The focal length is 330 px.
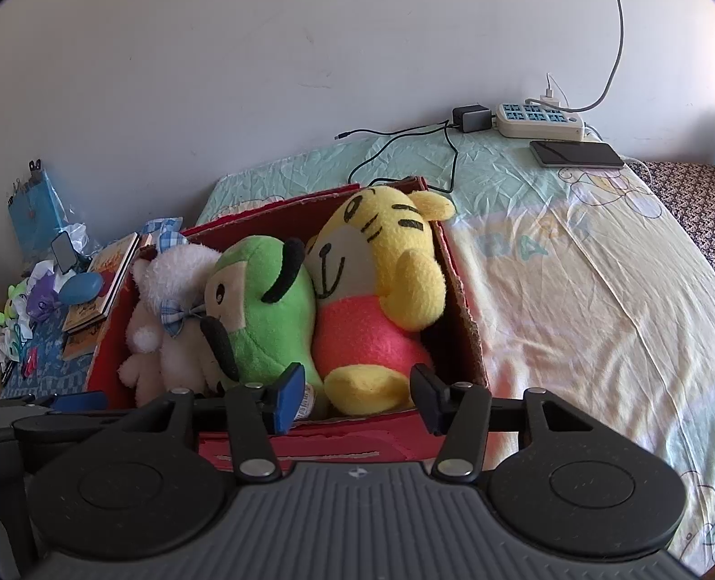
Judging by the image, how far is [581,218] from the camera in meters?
0.37

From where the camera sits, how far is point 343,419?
0.16m

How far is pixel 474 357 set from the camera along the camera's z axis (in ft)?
0.53

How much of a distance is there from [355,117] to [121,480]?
2.149 ft

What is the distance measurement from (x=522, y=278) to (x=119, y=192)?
839 millimetres

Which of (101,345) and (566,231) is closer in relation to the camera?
(101,345)

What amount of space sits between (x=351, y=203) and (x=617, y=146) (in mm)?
829

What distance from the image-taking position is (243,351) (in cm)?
17.5

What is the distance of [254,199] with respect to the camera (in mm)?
561

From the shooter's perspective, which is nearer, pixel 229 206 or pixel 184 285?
pixel 184 285

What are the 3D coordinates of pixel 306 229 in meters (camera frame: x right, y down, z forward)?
(-0.045, -0.054, 0.298)

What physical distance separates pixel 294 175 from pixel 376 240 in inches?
17.21

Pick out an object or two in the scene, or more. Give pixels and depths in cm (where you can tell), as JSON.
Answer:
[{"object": "black cable", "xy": [404, 134]}, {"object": "sheet", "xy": [585, 289], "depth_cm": 30.7}, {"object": "power strip", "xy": [539, 119], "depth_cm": 48.8}, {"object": "phone", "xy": [576, 153], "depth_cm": 44.8}]

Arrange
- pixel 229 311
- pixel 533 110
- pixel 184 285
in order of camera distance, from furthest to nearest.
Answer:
pixel 533 110
pixel 184 285
pixel 229 311

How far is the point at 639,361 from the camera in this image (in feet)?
0.79

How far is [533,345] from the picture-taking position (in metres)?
0.29

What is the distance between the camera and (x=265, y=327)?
18.0cm

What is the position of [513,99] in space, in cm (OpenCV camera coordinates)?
(31.7, -38.8, 55.5)
